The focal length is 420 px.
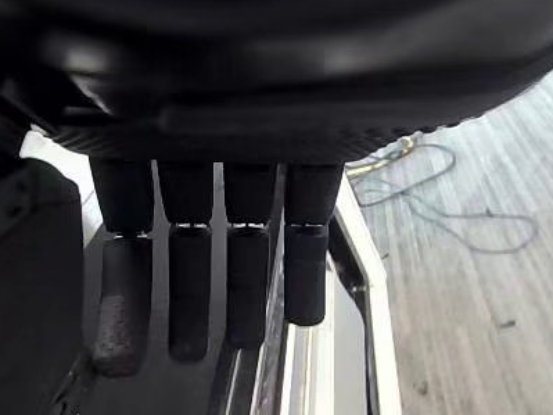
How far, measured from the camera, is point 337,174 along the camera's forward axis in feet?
0.399

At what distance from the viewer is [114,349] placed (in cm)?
9.4

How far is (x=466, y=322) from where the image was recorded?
0.749m

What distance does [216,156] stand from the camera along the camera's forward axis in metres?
0.081

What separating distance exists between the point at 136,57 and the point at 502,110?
1222 millimetres

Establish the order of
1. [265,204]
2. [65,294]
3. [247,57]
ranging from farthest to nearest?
1. [265,204]
2. [65,294]
3. [247,57]

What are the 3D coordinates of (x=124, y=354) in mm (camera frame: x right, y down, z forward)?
(-36, 35, 95)

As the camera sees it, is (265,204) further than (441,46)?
Yes

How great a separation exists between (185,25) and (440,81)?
0.035 metres

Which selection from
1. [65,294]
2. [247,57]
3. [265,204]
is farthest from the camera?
[265,204]

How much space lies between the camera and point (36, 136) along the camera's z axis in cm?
15.6

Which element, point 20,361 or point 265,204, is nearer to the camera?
point 20,361

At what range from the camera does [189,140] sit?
0.073m

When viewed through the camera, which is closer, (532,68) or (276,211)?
(532,68)

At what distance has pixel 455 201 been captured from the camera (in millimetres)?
961

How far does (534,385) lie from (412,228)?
40.2 cm

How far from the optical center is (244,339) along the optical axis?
0.131m

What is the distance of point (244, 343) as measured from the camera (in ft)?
0.433

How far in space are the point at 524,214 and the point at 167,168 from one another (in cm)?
91.1

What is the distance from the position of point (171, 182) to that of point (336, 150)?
0.145 feet

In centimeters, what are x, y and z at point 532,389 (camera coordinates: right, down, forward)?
(36.1, 25.9, 62.4)

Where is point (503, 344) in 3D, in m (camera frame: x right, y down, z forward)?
(0.354, 0.217, 0.690)
